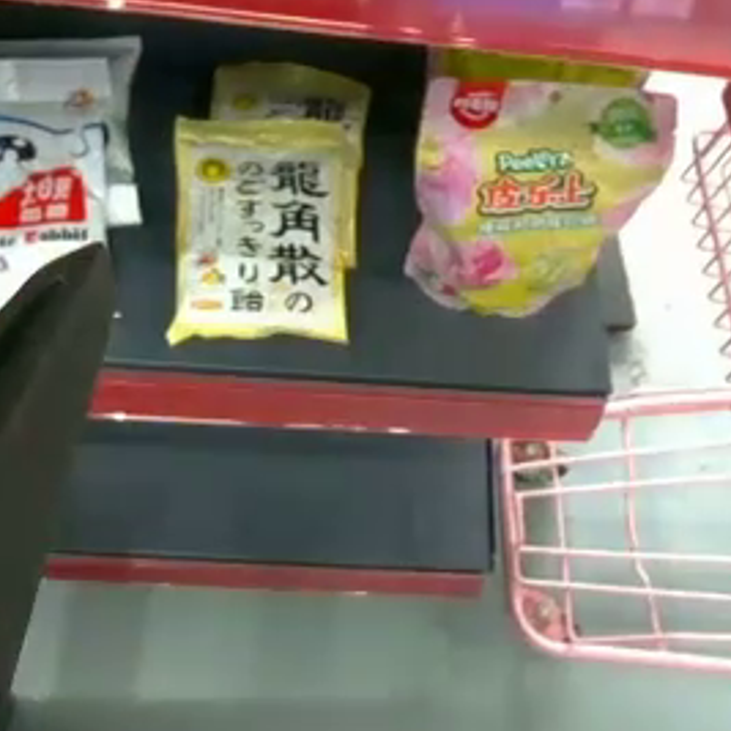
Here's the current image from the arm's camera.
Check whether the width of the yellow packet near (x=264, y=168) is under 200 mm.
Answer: yep
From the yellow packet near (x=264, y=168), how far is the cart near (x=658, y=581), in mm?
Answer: 762
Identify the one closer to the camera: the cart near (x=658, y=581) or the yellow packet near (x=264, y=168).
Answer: yellow packet
